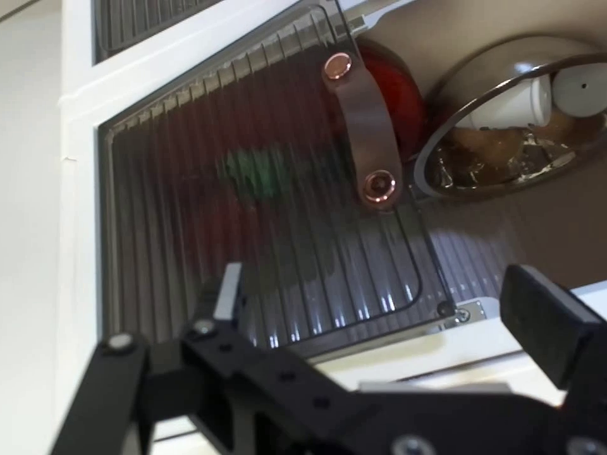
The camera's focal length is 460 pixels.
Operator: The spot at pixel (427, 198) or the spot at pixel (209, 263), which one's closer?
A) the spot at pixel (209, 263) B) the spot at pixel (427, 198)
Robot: A) the spot at pixel (209, 263)
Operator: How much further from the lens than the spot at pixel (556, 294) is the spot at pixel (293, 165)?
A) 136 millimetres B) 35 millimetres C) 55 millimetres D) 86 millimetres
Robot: A) 136 millimetres
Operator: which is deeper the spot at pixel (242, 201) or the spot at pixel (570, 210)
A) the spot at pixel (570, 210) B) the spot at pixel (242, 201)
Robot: A) the spot at pixel (570, 210)
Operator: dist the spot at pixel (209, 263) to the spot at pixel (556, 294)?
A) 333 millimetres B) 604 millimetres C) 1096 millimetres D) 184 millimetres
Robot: D) 184 millimetres
